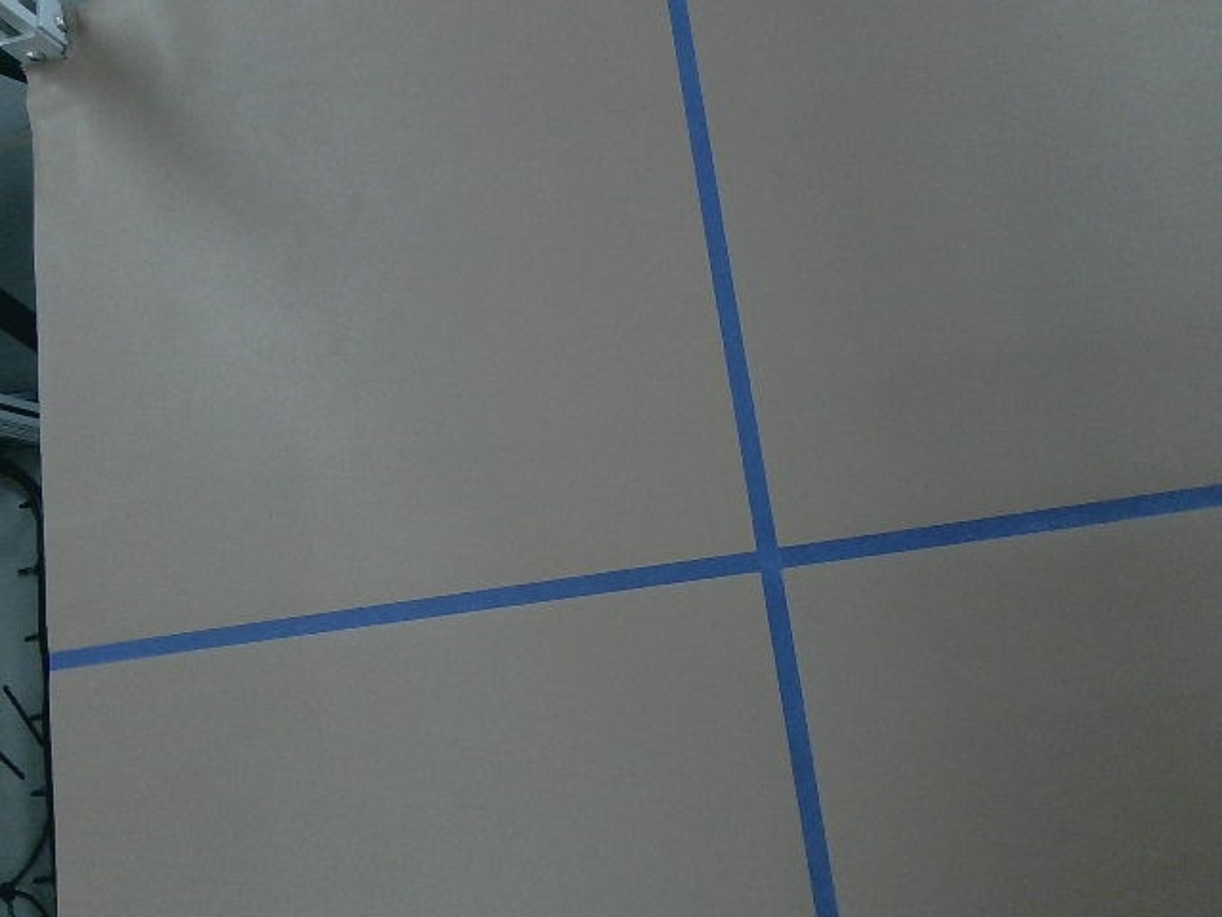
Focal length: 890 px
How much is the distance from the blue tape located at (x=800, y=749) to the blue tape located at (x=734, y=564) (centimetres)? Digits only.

9.0

